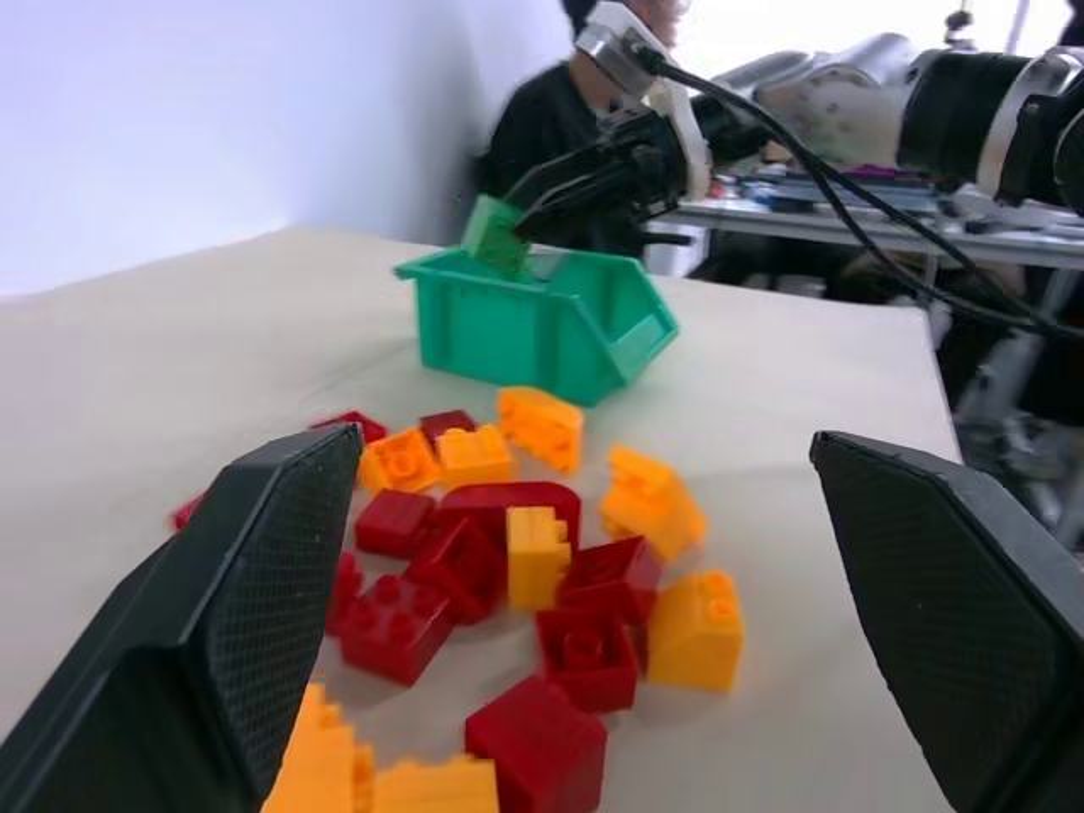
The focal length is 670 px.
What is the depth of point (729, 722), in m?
0.224
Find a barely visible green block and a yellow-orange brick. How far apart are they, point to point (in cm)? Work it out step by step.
Barely visible green block: at (492, 241), depth: about 39.9 cm
Yellow-orange brick: at (695, 627), depth: about 22.5 cm
Difference across the image: about 19.2 cm
Depth difference = 39.9 - 22.5 = 17.4 cm
Total distance = sqrt(difference across the image^2 + depth difference^2) = sqrt(19.2^2 + 17.4^2) = 25.9 cm
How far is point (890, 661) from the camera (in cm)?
8.0
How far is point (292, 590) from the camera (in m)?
0.075
